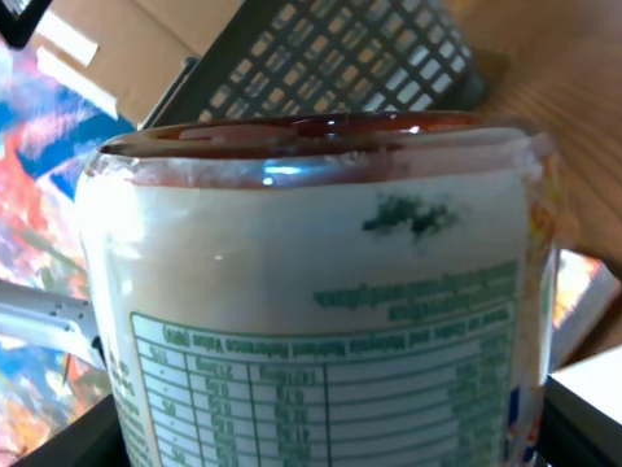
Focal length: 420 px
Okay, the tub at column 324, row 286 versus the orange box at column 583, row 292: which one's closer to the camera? The tub
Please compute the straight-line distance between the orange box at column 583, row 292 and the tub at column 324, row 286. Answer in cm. 23.6 centimeters
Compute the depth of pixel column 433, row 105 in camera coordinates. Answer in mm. 491 millimeters
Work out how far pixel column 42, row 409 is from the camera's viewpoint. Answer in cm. 137.5 centimeters
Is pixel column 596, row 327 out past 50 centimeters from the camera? No
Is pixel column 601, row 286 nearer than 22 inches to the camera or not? Yes
